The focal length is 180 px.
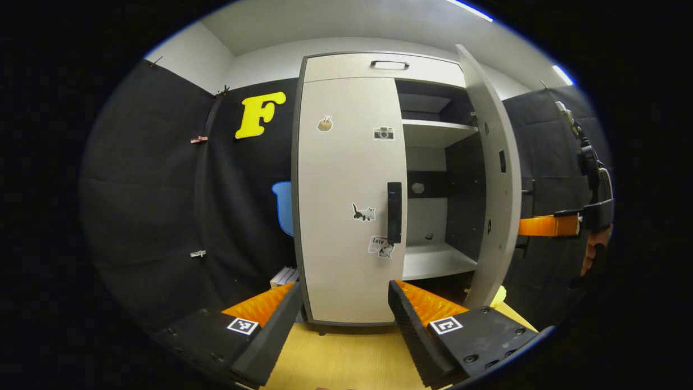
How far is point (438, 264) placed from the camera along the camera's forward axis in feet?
1.547

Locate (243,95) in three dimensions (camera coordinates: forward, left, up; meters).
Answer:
(0.818, 0.631, 0.703)

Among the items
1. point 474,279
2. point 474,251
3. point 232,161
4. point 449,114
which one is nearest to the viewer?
point 474,279

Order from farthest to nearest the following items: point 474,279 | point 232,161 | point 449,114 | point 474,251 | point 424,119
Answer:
1. point 232,161
2. point 424,119
3. point 449,114
4. point 474,251
5. point 474,279

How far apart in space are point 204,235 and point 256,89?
102.9 cm

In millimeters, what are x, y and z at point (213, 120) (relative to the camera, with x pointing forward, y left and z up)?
(790, 808, 526)

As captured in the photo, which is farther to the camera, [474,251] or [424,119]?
[424,119]

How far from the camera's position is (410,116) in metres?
0.662

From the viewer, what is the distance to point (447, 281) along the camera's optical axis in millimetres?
507

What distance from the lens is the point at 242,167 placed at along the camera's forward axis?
2.679 feet

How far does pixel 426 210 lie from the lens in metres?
0.689

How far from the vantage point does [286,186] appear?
81.8cm

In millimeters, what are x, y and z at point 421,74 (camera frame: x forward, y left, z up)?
(390, -225, 413)

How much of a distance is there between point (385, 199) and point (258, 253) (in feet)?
2.584

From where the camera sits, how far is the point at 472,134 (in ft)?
1.394

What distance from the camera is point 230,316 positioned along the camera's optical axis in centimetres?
6.6

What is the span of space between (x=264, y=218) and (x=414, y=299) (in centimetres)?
86.1

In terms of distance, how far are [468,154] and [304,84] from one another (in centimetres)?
56.4

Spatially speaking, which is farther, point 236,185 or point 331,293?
point 236,185

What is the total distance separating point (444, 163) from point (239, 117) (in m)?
1.094

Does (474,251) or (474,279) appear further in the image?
(474,251)

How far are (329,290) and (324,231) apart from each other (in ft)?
0.651

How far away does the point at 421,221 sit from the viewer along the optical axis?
69.2 cm
